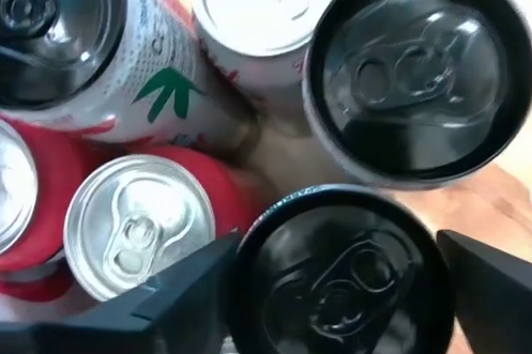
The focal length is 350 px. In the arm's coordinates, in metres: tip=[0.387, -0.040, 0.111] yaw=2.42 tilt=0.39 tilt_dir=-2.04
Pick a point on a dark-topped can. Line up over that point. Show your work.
Dark-topped can: pixel (344, 283)
Going straight down, the gripper lands at: (348, 251)
Offset right in the picture ≈ 0.000 m
Offset up in the picture ≈ -0.006 m
Picture right, in the arm's axes = (cos(yaw), sin(yaw)) = (cos(2.42), sin(2.42)) = (-0.751, 0.661)
Picture up, in the arm's axes = (-sin(yaw), cos(yaw)) = (-0.661, -0.751)
Move = offset right × picture right + offset up × picture up = 0.000 × (-0.751, 0.661) + (-0.006) × (-0.661, -0.751) = (0.004, 0.005) m
Goal = tip + move = (0.387, -0.040) + (0.004, 0.005) = (0.391, -0.035) m
Length of the move = √(0.004² + 0.005²) = 0.006 m
Lined up before moving (within 0.02 m)? 0.006 < 0.02, so yes
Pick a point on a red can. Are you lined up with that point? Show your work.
Red can: pixel (135, 225)
Going straight down, the gripper lands at: (348, 251)
Offset right in the picture ≈ -0.078 m
Offset up in the picture ≈ 0.006 m
Picture right, in the arm's axes = (cos(yaw), sin(yaw)) = (cos(2.42), sin(2.42)) = (-0.751, 0.661)
Picture up, in the arm's axes = (-sin(yaw), cos(yaw)) = (-0.661, -0.751)
Move = offset right × picture right + offset up × picture up = -0.078 × (-0.751, 0.661) + 0.006 × (-0.661, -0.751) = (0.055, -0.056) m
Goal = tip + move = (0.387, -0.040) + (0.055, -0.056) = (0.442, -0.096) m
Length of the move = √(0.055² + (-0.056)²) = 0.078 m
Lined up (within 0.02 m)? 0.078 ≥ 0.02, so no
